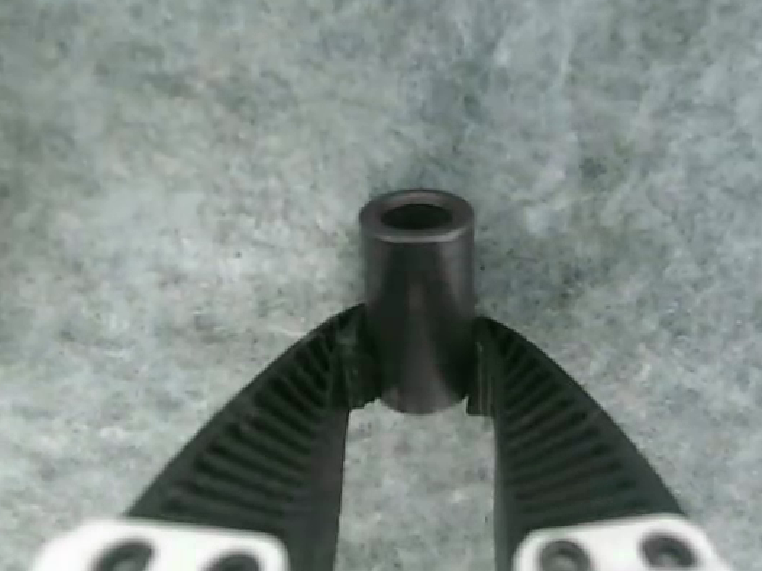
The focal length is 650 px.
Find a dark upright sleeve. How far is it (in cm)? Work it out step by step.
Position in the image: (416, 290)
Edge pixels: (416, 190), (420, 413)
Apparent size = √((420 - 416)² + (413 - 190)²) = 223 px
True size ≈ 3.9 cm
Distance = focal length × true size / apparent size = 650 × 3.9 / 223 = 11.4 cm
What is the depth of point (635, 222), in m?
0.120
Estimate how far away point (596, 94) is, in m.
0.113
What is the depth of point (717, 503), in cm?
13.7
